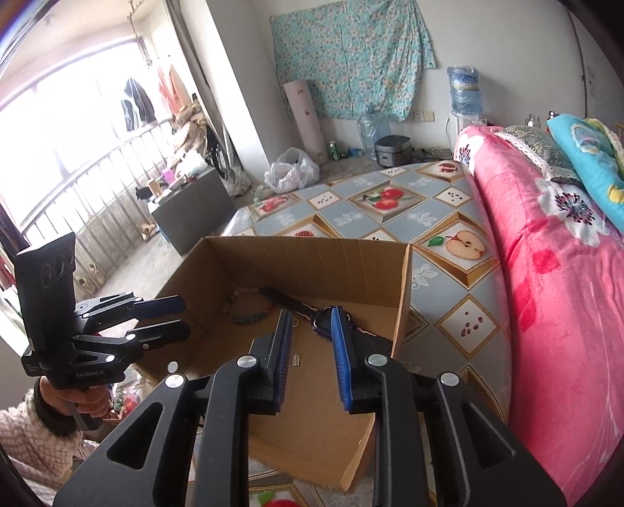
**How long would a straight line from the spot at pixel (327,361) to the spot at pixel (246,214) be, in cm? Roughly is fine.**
roughly 46 centimetres

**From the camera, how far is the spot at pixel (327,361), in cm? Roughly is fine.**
Roughly 27 centimetres from the viewpoint.

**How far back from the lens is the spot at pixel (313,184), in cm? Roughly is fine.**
About 175 centimetres from the camera.

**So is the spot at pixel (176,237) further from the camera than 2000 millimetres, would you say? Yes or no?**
no

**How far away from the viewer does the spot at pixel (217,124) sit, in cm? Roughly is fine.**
About 164 centimetres.

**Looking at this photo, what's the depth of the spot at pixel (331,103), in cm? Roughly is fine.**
I'd say 176 centimetres.

